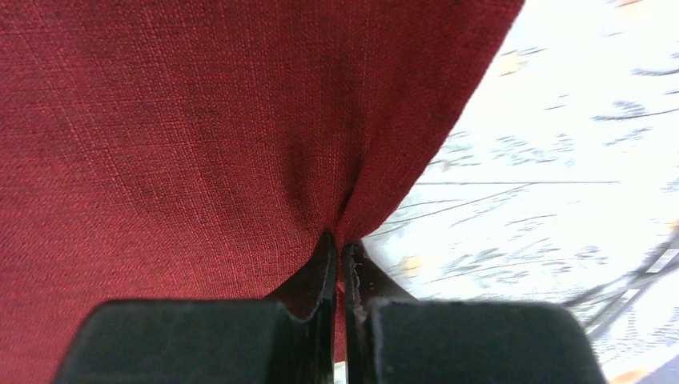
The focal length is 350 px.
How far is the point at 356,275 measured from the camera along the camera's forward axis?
0.094m

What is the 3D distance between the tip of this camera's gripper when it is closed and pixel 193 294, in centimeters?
7.3

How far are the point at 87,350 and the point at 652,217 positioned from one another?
238mm

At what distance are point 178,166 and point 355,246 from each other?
0.067 meters

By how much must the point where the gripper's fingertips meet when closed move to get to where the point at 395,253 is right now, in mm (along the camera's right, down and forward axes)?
(26, 9, 15)

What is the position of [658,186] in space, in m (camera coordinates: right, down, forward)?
(0.153, -0.004, 0.166)

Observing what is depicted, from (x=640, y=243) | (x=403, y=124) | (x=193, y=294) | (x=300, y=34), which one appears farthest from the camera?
(x=640, y=243)

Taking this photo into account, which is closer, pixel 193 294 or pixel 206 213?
pixel 206 213

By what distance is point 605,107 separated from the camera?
133 mm

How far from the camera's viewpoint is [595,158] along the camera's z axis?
148 mm

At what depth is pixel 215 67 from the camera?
3.98 inches

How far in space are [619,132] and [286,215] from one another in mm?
141

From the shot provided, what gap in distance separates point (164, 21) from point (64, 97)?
39 millimetres

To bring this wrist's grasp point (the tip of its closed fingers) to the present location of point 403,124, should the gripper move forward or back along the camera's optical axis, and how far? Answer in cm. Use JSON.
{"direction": "back", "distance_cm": 2.8}

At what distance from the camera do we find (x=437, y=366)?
0.030 m

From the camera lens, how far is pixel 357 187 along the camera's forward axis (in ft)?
0.437

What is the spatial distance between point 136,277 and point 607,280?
0.854 ft

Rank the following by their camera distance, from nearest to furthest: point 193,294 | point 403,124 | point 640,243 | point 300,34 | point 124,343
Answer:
point 124,343
point 300,34
point 403,124
point 193,294
point 640,243

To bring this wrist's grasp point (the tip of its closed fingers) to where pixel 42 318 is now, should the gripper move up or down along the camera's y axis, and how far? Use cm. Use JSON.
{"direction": "down", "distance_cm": 3.6}

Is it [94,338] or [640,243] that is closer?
[94,338]

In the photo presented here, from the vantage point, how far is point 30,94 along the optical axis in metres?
0.098

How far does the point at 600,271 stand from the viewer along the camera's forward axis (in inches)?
8.00

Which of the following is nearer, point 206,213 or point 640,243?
point 206,213

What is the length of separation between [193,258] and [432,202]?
104mm

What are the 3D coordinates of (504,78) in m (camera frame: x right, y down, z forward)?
(0.055, -0.041, 0.118)

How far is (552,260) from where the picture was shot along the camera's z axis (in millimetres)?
189

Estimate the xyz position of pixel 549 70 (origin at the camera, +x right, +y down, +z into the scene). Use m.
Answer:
(0.072, -0.044, 0.119)
